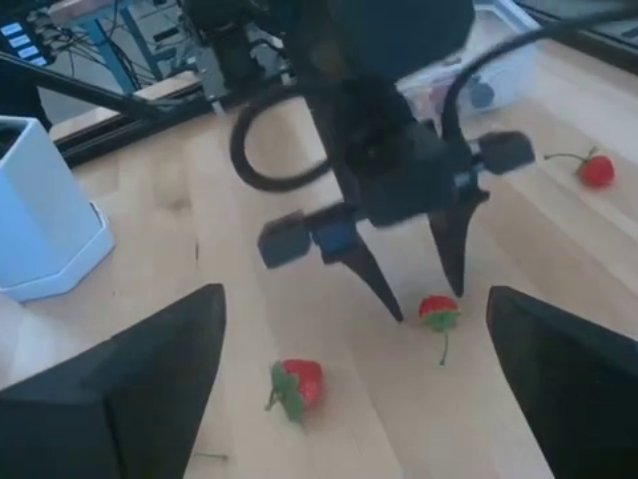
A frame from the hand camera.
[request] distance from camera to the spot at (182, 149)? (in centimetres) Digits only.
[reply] 58.4
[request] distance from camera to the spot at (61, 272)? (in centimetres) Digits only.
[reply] 42.4
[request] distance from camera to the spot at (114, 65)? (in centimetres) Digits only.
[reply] 192.4
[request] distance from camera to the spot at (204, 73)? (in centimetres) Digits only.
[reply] 65.7
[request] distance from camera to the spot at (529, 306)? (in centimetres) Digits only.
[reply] 9.2
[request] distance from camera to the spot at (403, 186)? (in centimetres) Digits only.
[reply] 21.9
